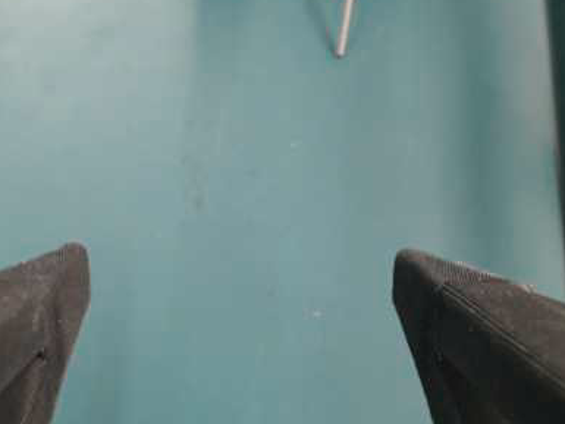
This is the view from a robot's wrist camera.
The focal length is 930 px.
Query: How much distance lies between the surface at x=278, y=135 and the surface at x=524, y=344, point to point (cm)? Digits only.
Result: 16.5
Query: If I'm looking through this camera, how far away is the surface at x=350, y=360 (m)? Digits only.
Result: 0.241
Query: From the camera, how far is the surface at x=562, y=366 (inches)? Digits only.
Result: 4.0
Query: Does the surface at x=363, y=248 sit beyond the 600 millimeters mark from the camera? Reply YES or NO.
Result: NO
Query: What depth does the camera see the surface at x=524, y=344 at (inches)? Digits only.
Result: 4.3
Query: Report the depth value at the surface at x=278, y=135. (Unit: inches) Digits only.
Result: 10.6
